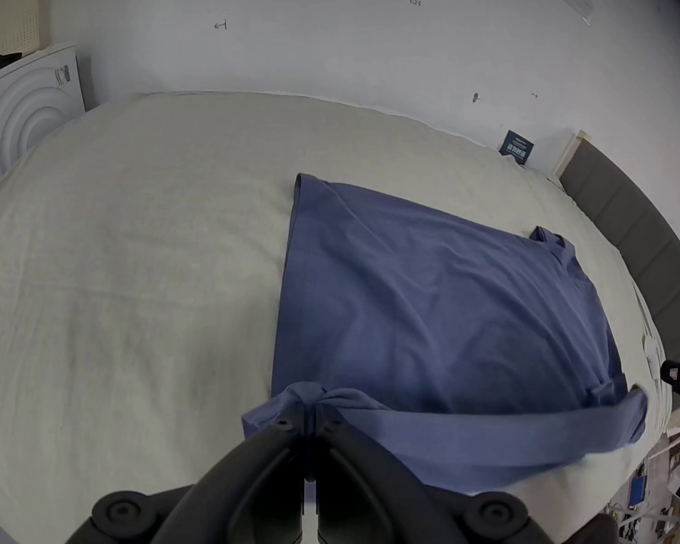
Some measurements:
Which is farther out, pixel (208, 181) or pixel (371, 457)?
pixel (208, 181)
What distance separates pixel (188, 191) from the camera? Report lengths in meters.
0.302 m
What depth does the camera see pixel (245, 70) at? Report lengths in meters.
0.733 m
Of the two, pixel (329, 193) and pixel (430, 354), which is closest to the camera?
pixel (430, 354)
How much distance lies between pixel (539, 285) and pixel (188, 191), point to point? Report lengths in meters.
0.555 m
